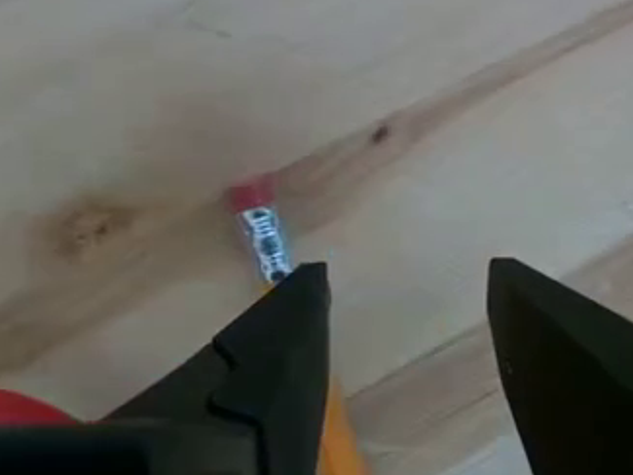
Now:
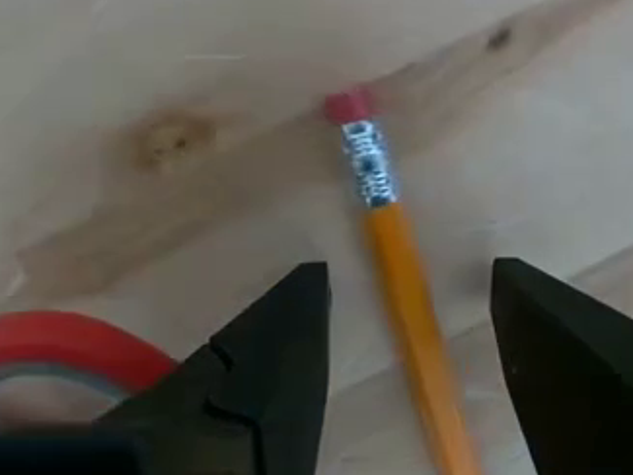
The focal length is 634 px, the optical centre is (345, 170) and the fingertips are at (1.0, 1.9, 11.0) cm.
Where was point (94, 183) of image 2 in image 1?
[16, 268]
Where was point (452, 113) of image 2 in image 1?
[339, 199]
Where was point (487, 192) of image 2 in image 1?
[371, 264]
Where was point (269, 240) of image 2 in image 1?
[180, 316]
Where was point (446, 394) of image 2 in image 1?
[347, 445]
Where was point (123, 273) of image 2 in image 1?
[45, 350]
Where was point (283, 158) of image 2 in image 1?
[192, 241]
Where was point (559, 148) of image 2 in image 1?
[433, 224]
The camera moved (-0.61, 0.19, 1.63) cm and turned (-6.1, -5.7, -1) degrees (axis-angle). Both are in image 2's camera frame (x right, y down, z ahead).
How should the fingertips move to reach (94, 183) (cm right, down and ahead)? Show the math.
In image 1: (16, 268)
Lens distortion: small
Without the rotation = (16, 268) rotated by (6.1, 5.7, 1) degrees = (94, 192)
Shift in y = 192 - 183 = 9 px, too small to triangulate
Depth ≈ 9.9 cm
Right of the camera = (x - centre x) × depth / focal length = (94 - 345) × 9.9 / 634 = -3.9 cm
Down from the camera = (y - centre y) × depth / focal length = (183 - 170) × 9.9 / 634 = 0.2 cm
From the fingertips = (right, down, depth) - fingertips = (-3.9, 0.2, 9.9) - (1.0, 1.9, 11.0) = (-4.9, -1.7, -1.1) cm
Is that point where the fingertips would close? no
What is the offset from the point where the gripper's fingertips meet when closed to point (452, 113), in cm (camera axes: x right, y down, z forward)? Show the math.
In image 1: (339, 199)
Lens distortion: small
Without the rotation = (339, 199) rotated by (6.1, 5.7, 1) degrees = (402, 132)
Shift in x = 402 - 452 = -50 px
Pixels from centre = 402 - 345 = 57 px
Depth = (focal length × move right - pixels from centre × move ahead) / shift = (634 × (-0.61) - 57 × 1.63) / (-50) = (-386.74 - 92.91) / (-50) = -479.65 / (-50) = 9.6 cm
Right of the camera = (x - centre x) × depth / focal length = (452 - 345) × 9.6 / 634 = 1.6 cm
Down from the camera = (y - centre y) × depth / focal length = (113 - 170) × 9.6 / 634 = -0.9 cm
From the fingertips = (right, down, depth) - fingertips = (1.6, -0.9, 9.6) - (1.0, 1.9, 11.0) = (0.6, -2.8, -1.4) cm
Is that point where the fingertips would close? no
